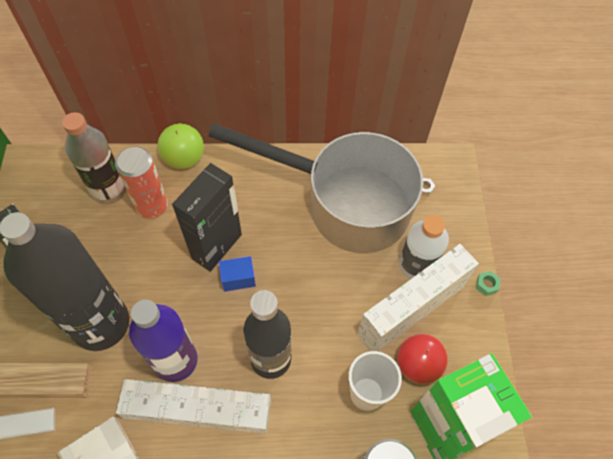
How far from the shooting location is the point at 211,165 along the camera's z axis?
825mm

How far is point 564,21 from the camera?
6.734 ft

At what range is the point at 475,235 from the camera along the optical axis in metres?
0.983

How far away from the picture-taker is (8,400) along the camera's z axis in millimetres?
849

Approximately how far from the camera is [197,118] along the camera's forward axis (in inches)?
54.91

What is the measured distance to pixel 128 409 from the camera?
0.806 meters

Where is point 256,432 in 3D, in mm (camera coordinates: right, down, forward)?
(-69, 280, 832)

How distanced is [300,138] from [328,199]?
499mm

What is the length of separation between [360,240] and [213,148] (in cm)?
32.0

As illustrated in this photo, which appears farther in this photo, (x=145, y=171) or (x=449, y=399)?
(x=145, y=171)

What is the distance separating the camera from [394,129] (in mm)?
1445

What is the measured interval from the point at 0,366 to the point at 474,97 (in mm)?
1542

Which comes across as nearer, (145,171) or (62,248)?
(62,248)

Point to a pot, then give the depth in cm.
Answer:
(351, 185), 101.8 cm

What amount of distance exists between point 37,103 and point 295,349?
1375mm

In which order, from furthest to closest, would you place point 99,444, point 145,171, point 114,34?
point 114,34, point 145,171, point 99,444

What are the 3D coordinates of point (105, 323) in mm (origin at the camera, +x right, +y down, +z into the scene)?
(-273, 128, 823)

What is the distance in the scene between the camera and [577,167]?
1777 millimetres

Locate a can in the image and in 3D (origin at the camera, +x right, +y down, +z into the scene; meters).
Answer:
[142, 182], at (-0.241, -0.070, 0.888)
